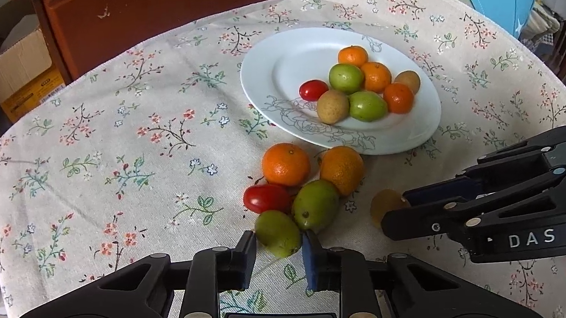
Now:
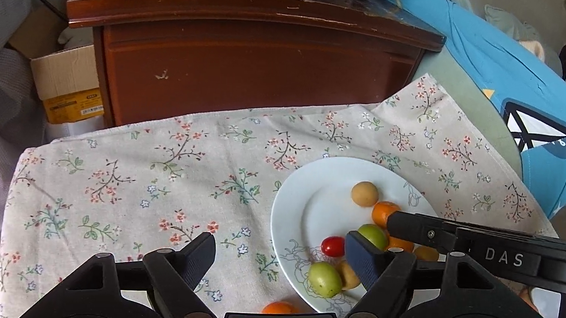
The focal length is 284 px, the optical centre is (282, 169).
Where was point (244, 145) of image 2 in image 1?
[198, 47]
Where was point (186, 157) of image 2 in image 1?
[147, 74]
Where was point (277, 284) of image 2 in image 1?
[269, 139]
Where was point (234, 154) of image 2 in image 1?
[191, 56]
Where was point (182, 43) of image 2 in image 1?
out of view
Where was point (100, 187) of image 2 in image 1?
[73, 131]
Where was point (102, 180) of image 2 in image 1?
[73, 125]
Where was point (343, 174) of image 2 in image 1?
[299, 41]
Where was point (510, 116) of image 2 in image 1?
out of view
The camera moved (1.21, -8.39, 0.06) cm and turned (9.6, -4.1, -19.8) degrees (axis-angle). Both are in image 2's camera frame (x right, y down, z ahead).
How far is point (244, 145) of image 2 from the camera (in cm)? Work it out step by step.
Match in image 1: (198, 47)
Lens distortion: too large to triangulate
Depth by eye ≈ 32.1 cm
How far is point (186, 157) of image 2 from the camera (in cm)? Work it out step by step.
Match in image 1: (147, 74)
Lens distortion: too large to triangulate
Depth by eye ≈ 29.8 cm
